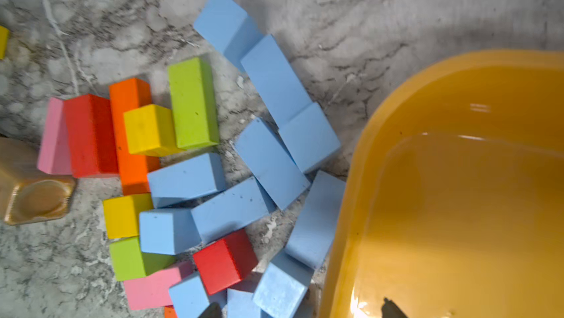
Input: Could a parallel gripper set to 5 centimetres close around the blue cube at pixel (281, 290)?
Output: yes
